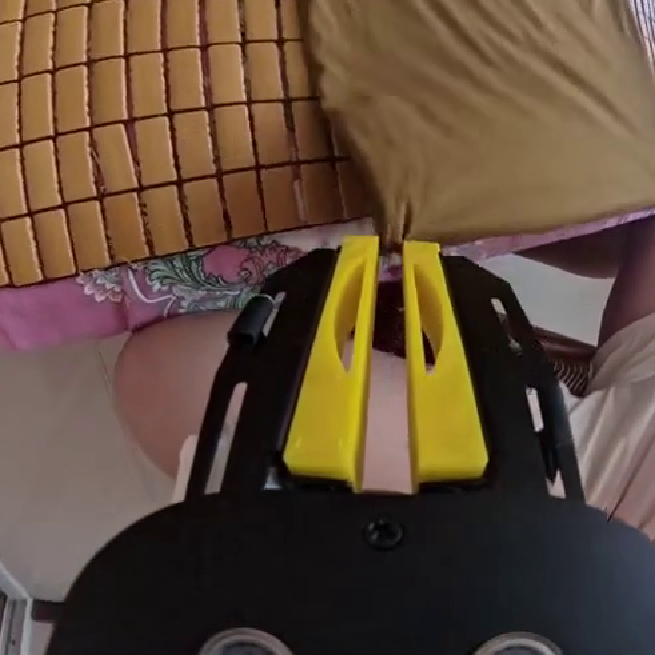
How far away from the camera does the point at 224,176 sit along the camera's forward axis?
203mm

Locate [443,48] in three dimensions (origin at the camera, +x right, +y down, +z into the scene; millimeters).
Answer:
(77, -195, 205)

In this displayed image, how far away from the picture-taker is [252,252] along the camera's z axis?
23.0 centimetres

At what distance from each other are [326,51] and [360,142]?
0.210ft

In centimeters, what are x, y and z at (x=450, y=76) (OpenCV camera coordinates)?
(8.4, -17.6, 21.5)

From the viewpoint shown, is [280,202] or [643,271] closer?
[280,202]

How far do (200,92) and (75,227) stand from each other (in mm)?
106

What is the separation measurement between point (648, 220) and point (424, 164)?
16.16 inches

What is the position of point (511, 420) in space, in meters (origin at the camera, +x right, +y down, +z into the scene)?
(0.035, 0.020, 0.069)

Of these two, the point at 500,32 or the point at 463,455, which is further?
the point at 500,32

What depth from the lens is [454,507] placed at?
0.054 meters

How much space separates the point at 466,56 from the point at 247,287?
22.9 centimetres

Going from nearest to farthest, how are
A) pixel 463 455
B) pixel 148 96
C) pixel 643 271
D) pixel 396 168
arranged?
1. pixel 463 455
2. pixel 148 96
3. pixel 396 168
4. pixel 643 271

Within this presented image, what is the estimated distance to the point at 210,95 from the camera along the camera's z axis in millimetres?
185

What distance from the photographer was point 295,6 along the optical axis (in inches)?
6.98

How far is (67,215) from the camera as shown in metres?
0.187

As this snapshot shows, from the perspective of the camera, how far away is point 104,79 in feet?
0.541

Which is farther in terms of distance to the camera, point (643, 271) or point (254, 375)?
point (643, 271)

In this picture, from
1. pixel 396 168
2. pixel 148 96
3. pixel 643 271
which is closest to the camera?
pixel 148 96

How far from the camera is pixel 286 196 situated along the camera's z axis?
0.714 feet

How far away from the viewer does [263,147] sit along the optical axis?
0.204 meters

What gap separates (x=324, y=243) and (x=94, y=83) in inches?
6.90

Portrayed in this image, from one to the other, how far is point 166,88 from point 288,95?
74 mm
